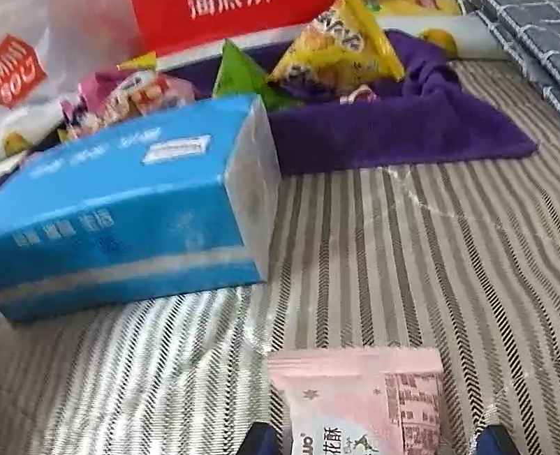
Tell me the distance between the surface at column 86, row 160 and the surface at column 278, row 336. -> Roughly 0.120 m
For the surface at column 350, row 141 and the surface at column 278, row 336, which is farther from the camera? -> The surface at column 350, row 141
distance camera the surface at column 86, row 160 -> Roughly 0.184 m
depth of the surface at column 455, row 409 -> Roughly 0.112 m
